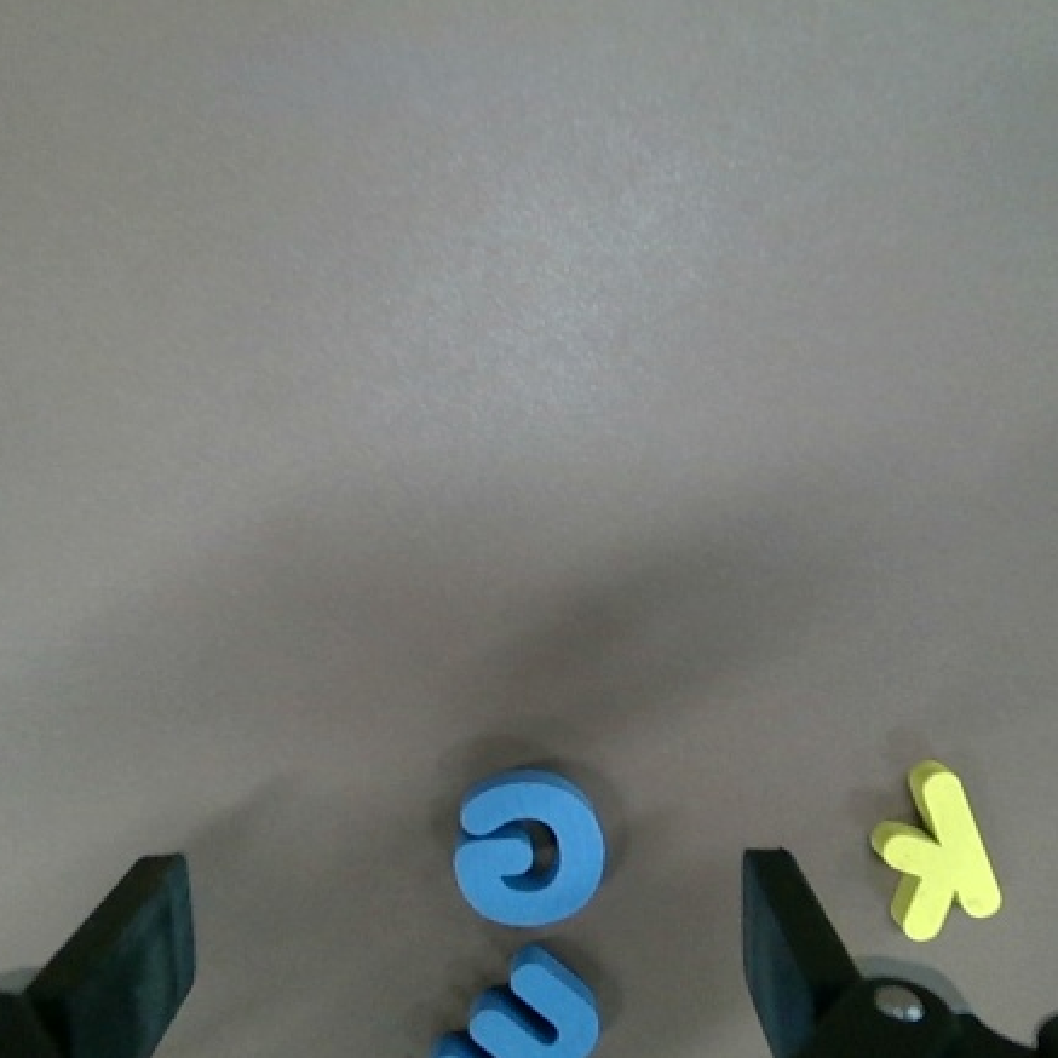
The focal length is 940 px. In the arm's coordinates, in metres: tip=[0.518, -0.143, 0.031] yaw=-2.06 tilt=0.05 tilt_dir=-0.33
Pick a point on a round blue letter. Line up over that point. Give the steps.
Round blue letter: at (531, 846)
Where the gripper would land: (477, 806)
Error right in the picture ≈ 0.011 m
Error up in the picture ≈ -0.011 m
Picture right, in the arm's axes = (cos(yaw), sin(yaw)) = (cos(-2.06), sin(-2.06)) = (-0.470, -0.883)
Picture up, in the arm's axes = (-sin(yaw), cos(yaw)) = (0.883, -0.470)
Move = error right * picture right + error up * picture up = 0.011 * (-0.470, -0.883) + (-0.011) * (0.883, -0.470) = (-0.015, -0.005) m
New position = tip + move = (0.518, -0.143) + (-0.015, -0.005) = (0.503, -0.148) m
Distance to move = sqrt((-0.015)^2 + (-0.005)^2) = 0.016 m
Lined up before moving (within 0.02 m)? 0.016 < 0.02, so yes
